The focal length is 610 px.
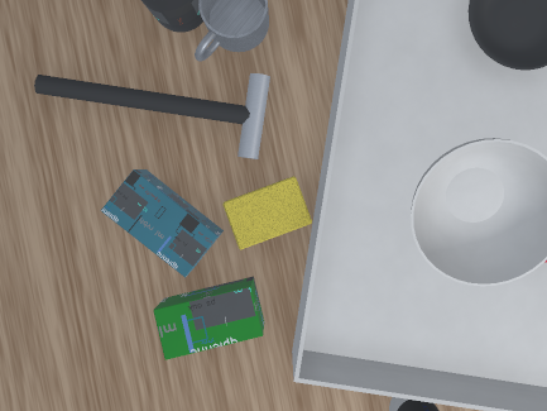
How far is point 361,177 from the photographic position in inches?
32.15

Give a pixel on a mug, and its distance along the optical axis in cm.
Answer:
(233, 13), 80.7 cm

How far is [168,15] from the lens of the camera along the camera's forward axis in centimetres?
72.6

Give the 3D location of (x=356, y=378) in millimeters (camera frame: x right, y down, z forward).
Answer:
(100, 206, 743)

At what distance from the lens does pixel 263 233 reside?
0.797 m

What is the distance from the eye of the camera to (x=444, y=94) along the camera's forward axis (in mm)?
809

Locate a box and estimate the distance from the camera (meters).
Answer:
(209, 318), 0.759 meters

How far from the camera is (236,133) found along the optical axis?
2.687 ft

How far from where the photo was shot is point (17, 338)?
2.748ft

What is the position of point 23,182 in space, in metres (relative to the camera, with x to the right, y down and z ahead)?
(-0.330, -0.031, 0.827)

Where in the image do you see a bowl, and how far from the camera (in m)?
(524, 13), 0.798 m

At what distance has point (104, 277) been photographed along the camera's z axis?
0.832 meters

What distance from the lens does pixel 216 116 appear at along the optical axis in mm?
796

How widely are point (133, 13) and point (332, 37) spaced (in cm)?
26.8
